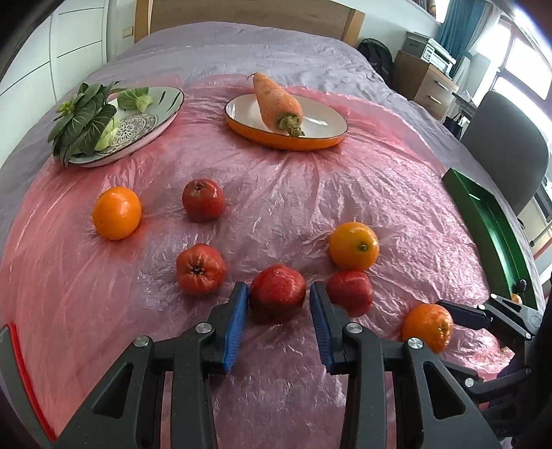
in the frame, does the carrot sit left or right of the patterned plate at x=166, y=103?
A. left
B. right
B.

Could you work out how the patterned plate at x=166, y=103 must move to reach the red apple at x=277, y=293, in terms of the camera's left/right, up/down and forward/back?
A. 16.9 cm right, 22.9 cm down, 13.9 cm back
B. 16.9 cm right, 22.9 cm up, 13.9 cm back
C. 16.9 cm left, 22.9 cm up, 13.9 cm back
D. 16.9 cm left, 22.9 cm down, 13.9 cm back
A.

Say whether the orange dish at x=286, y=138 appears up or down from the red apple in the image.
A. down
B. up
B.

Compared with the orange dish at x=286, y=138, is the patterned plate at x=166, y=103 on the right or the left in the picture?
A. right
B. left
B.

